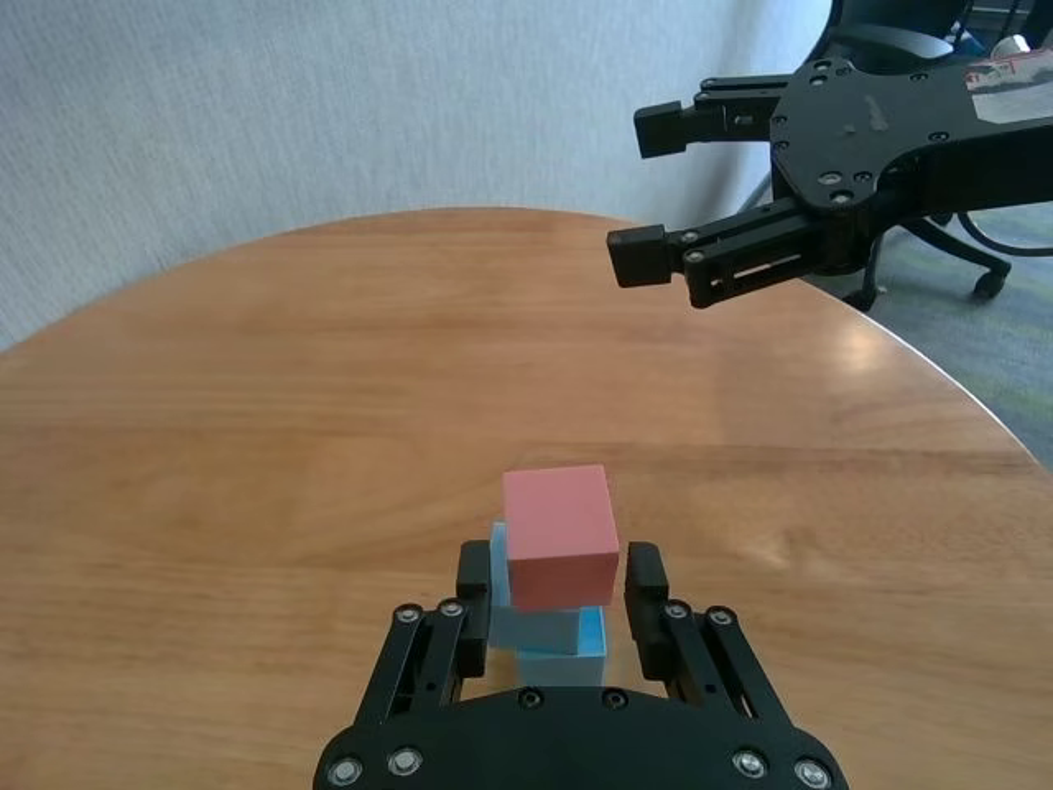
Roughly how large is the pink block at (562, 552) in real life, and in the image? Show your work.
True size ≈ 4.0 cm
Endpoints: (556, 469), (567, 607)
Apparent size = √((567 − 556)² + (607 − 469)²) = 138 px
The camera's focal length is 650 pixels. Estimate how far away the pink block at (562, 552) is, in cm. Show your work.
Distance = focal length × true size ÷ apparent size = 650 × 4.0 ÷ 138 = 18.8 cm
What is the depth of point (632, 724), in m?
0.101
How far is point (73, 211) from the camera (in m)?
0.398
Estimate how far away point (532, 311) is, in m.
0.392
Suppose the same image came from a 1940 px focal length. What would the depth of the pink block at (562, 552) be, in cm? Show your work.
Distance = focal length × true size ÷ apparent size = 1940 × 4.0 ÷ 138 = 56.2 cm
